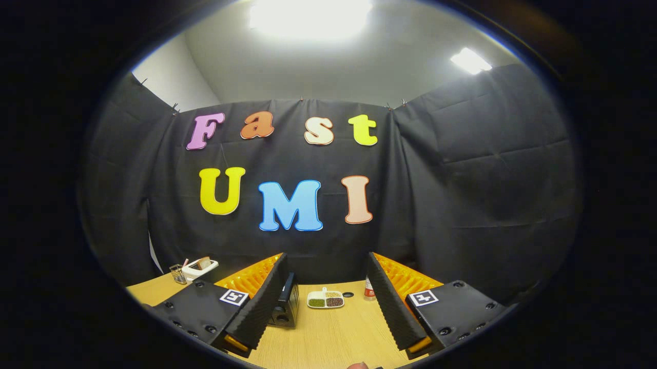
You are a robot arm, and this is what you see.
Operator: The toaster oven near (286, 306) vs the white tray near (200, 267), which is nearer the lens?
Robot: toaster oven
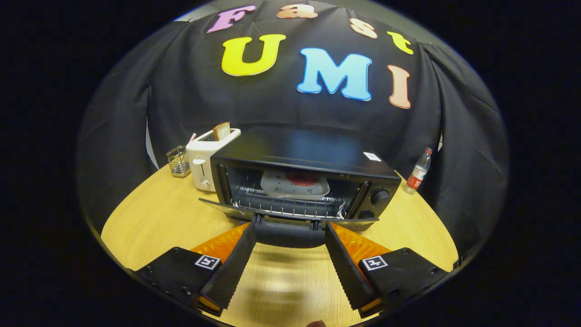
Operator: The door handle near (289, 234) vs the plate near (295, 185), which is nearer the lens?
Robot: door handle
